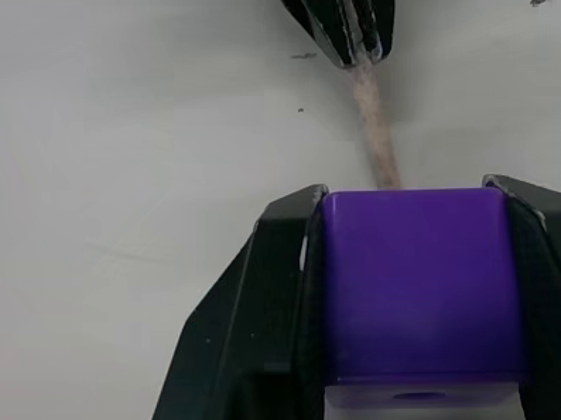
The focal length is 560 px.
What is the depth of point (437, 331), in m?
0.074
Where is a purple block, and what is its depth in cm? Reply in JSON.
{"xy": [421, 311], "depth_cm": 7.5}
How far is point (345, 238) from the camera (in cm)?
8.0
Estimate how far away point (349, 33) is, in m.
0.102
